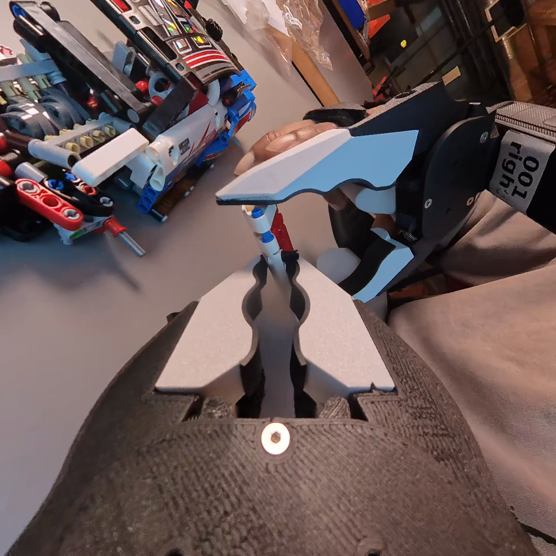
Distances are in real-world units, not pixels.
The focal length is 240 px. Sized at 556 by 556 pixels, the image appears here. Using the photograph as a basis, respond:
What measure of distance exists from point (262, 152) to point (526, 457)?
0.860ft

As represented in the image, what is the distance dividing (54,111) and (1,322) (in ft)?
0.312

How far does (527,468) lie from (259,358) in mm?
220

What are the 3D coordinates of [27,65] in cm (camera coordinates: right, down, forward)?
(-10.9, -9.2, 10.2)

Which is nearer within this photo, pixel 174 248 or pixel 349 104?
pixel 349 104

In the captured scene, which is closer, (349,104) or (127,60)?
(349,104)

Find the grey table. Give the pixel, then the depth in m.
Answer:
(72, 315), 0.110 m

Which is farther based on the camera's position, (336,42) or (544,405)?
(336,42)

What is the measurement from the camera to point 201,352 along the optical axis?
2.89 inches

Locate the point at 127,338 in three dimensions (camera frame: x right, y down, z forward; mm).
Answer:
(-77, 31, 121)

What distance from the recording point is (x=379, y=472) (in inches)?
1.79

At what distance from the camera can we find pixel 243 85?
191mm

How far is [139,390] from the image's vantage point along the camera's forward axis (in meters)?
0.063

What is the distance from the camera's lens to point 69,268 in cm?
11.6

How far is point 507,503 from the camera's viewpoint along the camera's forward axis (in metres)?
0.160

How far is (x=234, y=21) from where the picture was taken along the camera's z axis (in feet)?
1.228

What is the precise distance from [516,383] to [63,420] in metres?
0.294

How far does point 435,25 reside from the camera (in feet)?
13.686

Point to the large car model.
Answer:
[166,118]
